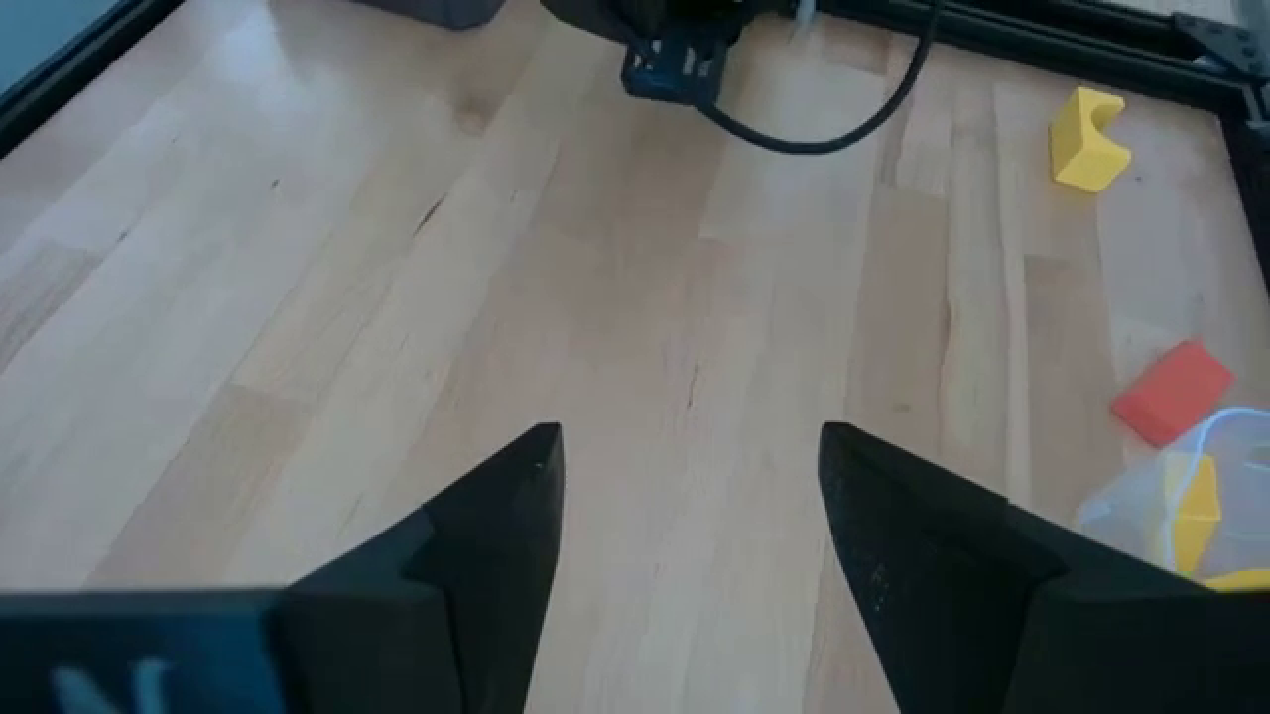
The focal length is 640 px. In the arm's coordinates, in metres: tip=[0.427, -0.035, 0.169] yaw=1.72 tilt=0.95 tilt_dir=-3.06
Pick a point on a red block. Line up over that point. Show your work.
Red block: pixel (1175, 387)
Going straight down, the gripper lands at: (620, 641)
Error right in the picture: about 0.289 m
Error up in the picture: about 0.125 m
Picture right, in the arm's axes = (cos(yaw), sin(yaw)) = (cos(1.72), sin(1.72)) = (-0.149, 0.989)
Picture up, in the arm's axes = (-sin(yaw), cos(yaw)) = (-0.989, -0.149)
Move = error right * picture right + error up * picture up = 0.289 * (-0.149, 0.989) + 0.125 * (-0.989, -0.149) = (-0.167, 0.267) m
New position = tip + move = (0.427, -0.035) + (-0.167, 0.267) = (0.260, 0.232) m
Distance to move = sqrt((-0.167)^2 + 0.267^2) = 0.315 m
Already lined up (within 0.02 m)? 0.315 >= 0.02, so no
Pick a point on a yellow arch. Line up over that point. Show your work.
Yellow arch: pixel (1090, 137)
Going straight down, the gripper lands at: (620, 641)
Error right in the picture: about 0.292 m
Error up in the picture: about 0.295 m
Picture right, in the arm's axes = (cos(yaw), sin(yaw)) = (cos(1.72), sin(1.72)) = (-0.149, 0.989)
Picture up, in the arm's axes = (-sin(yaw), cos(yaw)) = (-0.989, -0.149)
Move = error right * picture right + error up * picture up = 0.292 * (-0.149, 0.989) + 0.295 * (-0.989, -0.149) = (-0.335, 0.245) m
New position = tip + move = (0.427, -0.035) + (-0.335, 0.245) = (0.092, 0.210) m
Distance to move = sqrt((-0.335)^2 + 0.245^2) = 0.415 m
Already lined up (within 0.02 m)? 0.415 >= 0.02, so no
